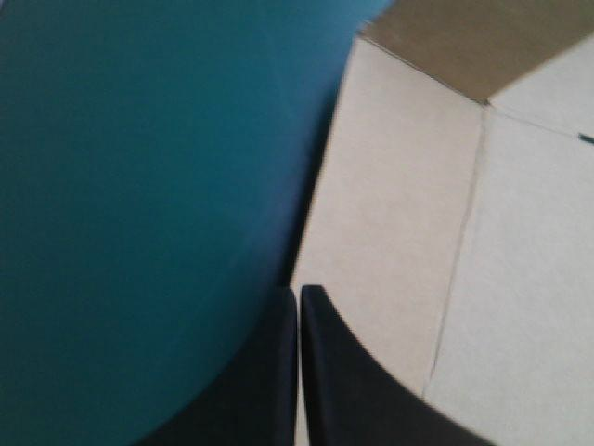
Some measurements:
Query: camera to the box at 464,233 distance pls
[A] 498 millimeters
[B] 276 millimeters
Result: [B]
Query: What's the depth to the surface at 251,311?
[A] 163 millimeters
[B] 99 millimeters
[C] 60 millimeters
[D] 267 millimeters
Result: [D]
Query: What is the distance between the camera and the surface at 104,139?
[A] 272 millimeters
[B] 138 millimeters
[C] 1054 millimeters
[D] 536 millimeters
Result: [A]
Query: Taking depth into account, what's the distance between the surface at 251,311 and the surface at 74,201?
[A] 29 millimeters
[B] 120 millimeters
[C] 59 millimeters
Result: [B]
Query: Could you work out the distance between the box at 464,233 and the surface at 212,318?
[A] 157 millimeters
[B] 330 millimeters
[C] 75 millimeters
[D] 36 millimeters
Result: [A]
Query: Along the viewing direction, how far away is the surface at 272,117?
[A] 479 millimeters
[B] 279 millimeters
[C] 94 millimeters
[D] 162 millimeters
Result: [B]
Query: What depth would a depth sensor at the camera report for the surface at 98,180?
[A] 407 millimeters
[B] 270 millimeters
Result: [B]
Query: Guess how far the surface at 74,201 is from the lens.
[A] 268 millimeters
[B] 518 millimeters
[C] 71 millimeters
[D] 138 millimeters
Result: [A]
